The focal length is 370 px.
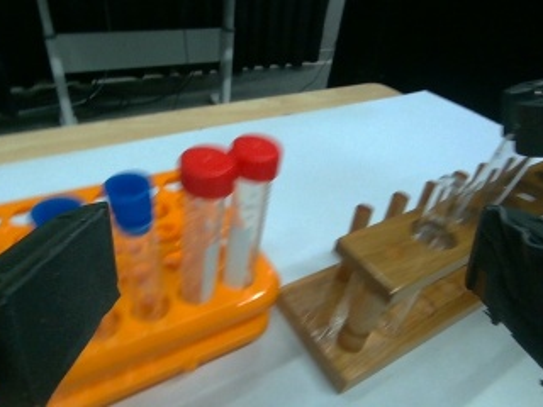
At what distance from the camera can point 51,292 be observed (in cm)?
6.2

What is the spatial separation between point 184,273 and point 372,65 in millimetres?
1439

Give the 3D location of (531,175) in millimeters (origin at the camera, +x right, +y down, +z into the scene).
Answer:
(164, -18, 238)

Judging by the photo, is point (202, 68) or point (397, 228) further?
point (202, 68)

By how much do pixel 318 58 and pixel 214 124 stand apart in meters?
2.379

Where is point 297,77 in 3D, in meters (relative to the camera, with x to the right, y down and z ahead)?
(0.171, -0.833, 2.429)

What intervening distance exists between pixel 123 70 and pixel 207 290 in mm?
2096

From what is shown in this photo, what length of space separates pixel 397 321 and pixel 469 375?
0.183ft

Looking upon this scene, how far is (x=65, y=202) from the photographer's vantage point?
0.111 m

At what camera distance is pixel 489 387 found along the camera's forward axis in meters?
0.212

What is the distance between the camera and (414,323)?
222 mm

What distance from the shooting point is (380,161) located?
0.408 meters

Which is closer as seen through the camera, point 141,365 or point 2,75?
point 141,365

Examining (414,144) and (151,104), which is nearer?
(414,144)

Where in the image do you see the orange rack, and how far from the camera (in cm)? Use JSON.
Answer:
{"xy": [177, 331], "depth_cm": 16.3}

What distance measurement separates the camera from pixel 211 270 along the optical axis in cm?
16.1

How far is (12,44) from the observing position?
65.40 inches

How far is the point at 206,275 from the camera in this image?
161 mm
